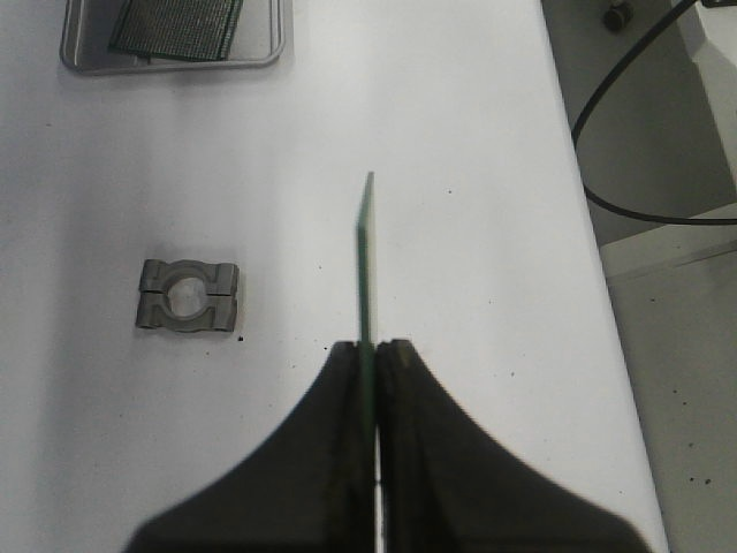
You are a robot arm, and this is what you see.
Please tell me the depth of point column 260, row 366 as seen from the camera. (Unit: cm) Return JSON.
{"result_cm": 31.1}
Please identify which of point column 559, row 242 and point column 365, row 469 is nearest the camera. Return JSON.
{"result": "point column 365, row 469"}
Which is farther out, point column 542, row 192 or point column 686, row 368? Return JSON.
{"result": "point column 686, row 368"}
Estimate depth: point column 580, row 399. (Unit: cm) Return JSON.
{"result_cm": 30.7}
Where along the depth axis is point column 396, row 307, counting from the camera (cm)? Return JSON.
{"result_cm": 32.3}
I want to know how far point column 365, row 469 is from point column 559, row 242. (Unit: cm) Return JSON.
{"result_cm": 27.7}
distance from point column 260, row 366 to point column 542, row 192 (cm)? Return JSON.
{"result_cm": 19.7}
